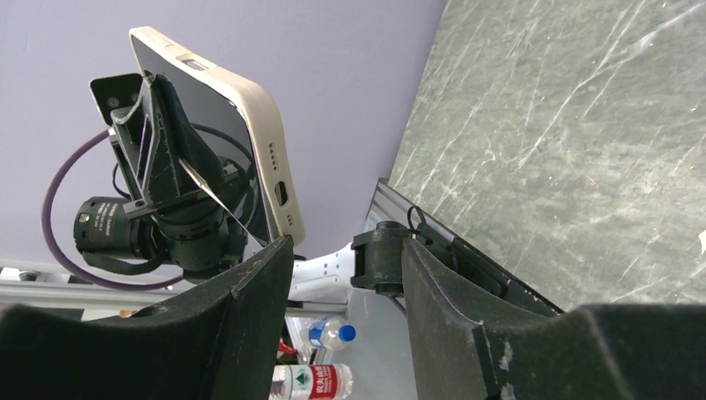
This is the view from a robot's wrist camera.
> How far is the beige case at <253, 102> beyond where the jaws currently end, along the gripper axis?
18 millimeters
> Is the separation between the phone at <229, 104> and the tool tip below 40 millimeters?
no
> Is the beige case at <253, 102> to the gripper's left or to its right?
left
